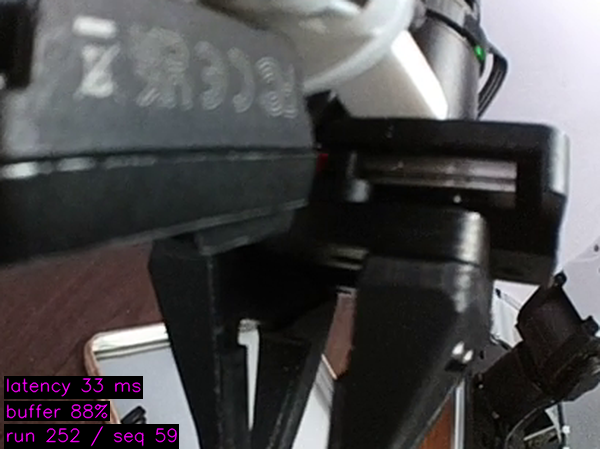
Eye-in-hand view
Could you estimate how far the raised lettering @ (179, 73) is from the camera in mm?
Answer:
In camera coordinates, the raised lettering @ (179, 73) has a depth of 35 mm.
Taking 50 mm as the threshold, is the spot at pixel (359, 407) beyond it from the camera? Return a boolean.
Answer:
true
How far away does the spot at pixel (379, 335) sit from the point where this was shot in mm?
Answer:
The distance from the camera to the spot at pixel (379, 335) comes out to 83 mm.
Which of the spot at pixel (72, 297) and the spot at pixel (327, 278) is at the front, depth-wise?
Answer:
Between the spot at pixel (327, 278) and the spot at pixel (72, 297), the nearer to the camera turns out to be the spot at pixel (327, 278).
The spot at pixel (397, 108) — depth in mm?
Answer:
In this image, the depth of the spot at pixel (397, 108) is roughly 91 mm.
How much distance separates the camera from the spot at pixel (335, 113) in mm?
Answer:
The range from the camera to the spot at pixel (335, 113) is 98 mm.
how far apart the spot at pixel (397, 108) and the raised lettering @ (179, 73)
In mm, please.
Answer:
The distance of the spot at pixel (397, 108) from the raised lettering @ (179, 73) is about 63 mm.
